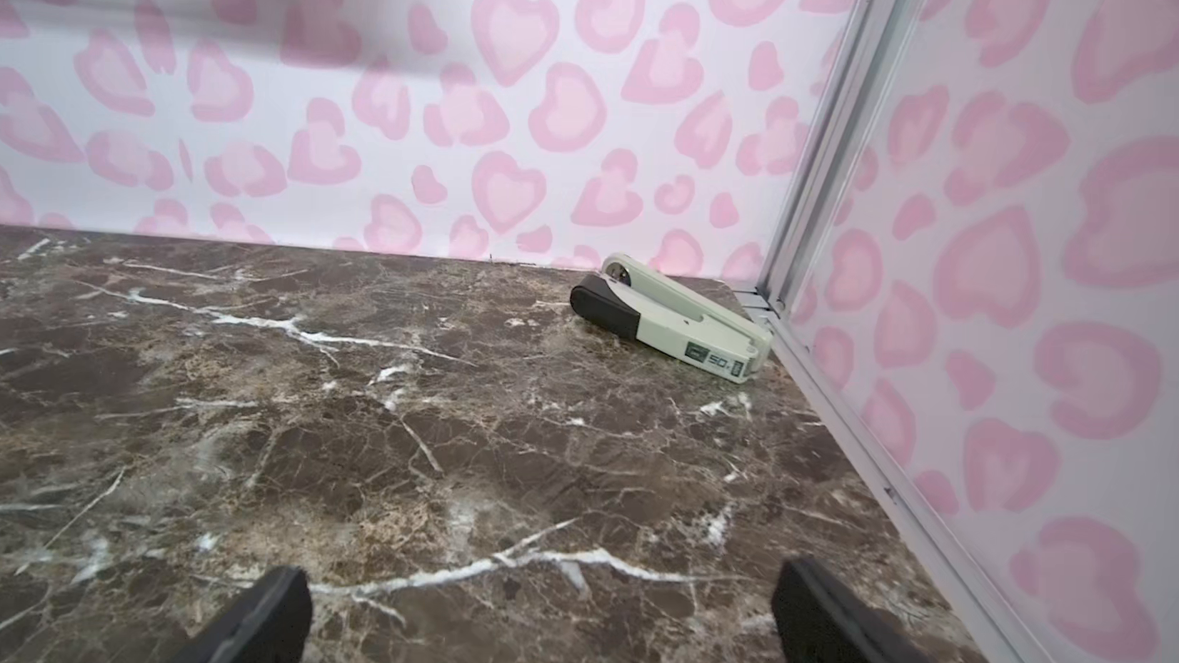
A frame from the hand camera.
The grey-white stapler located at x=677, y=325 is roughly 5.4 cm across.
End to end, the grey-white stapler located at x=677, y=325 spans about 14.4 cm.
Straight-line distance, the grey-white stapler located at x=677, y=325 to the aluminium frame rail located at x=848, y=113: 25.0 cm.
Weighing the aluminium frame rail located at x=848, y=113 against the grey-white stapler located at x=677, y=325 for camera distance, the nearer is the grey-white stapler.
